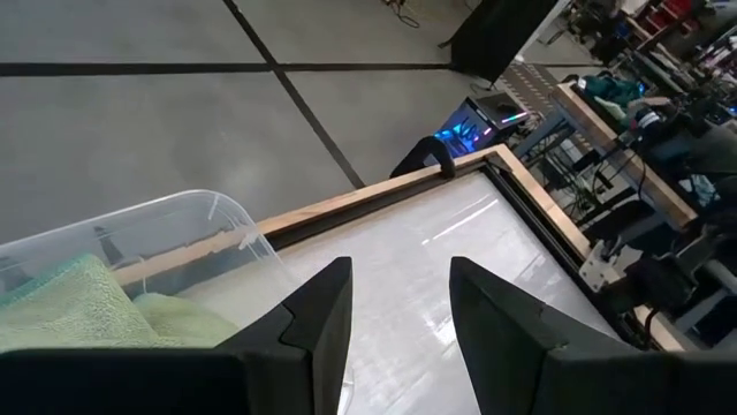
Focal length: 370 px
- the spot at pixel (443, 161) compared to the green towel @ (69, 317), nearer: The green towel @ (69, 317).
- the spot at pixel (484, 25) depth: 3276 millimeters.
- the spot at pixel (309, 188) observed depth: 1793 millimeters.
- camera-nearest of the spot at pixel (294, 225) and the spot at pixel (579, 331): The spot at pixel (579, 331).
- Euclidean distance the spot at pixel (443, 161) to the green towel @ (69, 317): 606 millimeters.
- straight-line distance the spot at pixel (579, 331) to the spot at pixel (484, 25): 3742 millimeters.
